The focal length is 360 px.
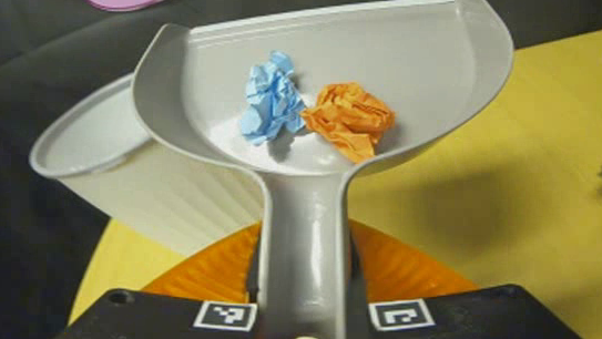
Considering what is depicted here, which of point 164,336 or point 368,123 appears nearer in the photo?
point 164,336

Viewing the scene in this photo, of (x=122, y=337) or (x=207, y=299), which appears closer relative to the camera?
(x=122, y=337)

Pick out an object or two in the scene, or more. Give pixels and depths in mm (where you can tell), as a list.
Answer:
- dustpan [324,75]: 197 mm
- bin [123,171]

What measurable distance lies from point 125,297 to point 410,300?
2.88 inches

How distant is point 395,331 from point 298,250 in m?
0.056

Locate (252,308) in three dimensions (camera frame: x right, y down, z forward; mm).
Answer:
(-12, 40, 83)

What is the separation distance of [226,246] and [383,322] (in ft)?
0.218

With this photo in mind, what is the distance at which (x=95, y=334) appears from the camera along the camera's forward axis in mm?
65

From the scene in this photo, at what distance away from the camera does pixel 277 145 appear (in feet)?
0.615

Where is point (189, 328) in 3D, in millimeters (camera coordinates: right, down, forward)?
(-26, 44, 73)

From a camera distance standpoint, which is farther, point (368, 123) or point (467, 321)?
point (368, 123)

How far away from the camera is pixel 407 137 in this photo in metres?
0.176

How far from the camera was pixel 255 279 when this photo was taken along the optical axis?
0.336 feet

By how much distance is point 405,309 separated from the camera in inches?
3.08

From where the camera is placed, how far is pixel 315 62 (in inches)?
7.93

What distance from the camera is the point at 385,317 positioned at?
76 mm

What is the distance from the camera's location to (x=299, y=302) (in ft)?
0.366

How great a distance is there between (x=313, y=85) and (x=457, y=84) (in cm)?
8.3
